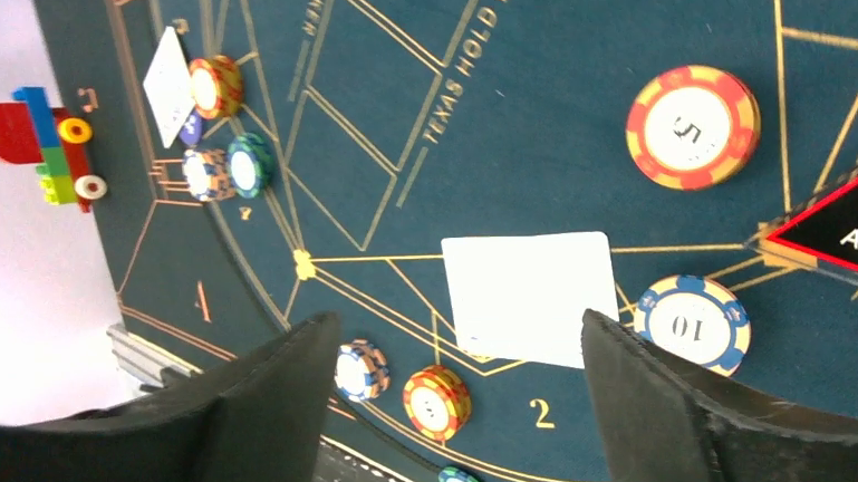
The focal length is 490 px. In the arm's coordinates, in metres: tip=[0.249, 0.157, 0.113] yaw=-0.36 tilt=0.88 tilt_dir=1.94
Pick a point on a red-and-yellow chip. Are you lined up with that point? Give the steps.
Red-and-yellow chip: at (692, 126)
Spot straight below the gripper: (584, 288)
Error right in the image: about 0.045 m
Error up in the image: about 0.067 m
Image right, in the arm's axes = (cos(yaw), sin(yaw)) = (cos(-0.36), sin(-0.36)) = (0.936, -0.352)
Image up, in the arm's axes = (-sin(yaw), cos(yaw)) = (0.352, 0.936)
Move = error right * image right + error up * image up = 0.045 * (0.936, -0.352) + 0.067 * (0.352, 0.936) = (0.066, 0.047) m
New position = tip + move = (0.249, 0.157) + (0.066, 0.047) = (0.315, 0.204) m
Length of the move = sqrt(0.066^2 + 0.047^2) = 0.081 m
Lined up (within 0.02 m)? 0.081 >= 0.02, so no
